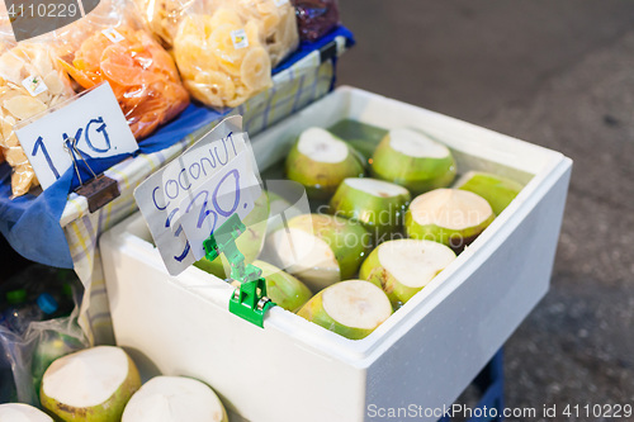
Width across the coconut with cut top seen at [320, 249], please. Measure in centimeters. approximately 14.3 centimeters
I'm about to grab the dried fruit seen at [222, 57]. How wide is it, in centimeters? approximately 14.4 centimeters
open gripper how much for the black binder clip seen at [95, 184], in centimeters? approximately 4.3 centimeters
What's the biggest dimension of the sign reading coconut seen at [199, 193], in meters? approximately 0.170 meters
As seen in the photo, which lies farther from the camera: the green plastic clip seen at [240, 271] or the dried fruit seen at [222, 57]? the dried fruit
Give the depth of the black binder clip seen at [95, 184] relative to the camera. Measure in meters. approximately 1.318 meters
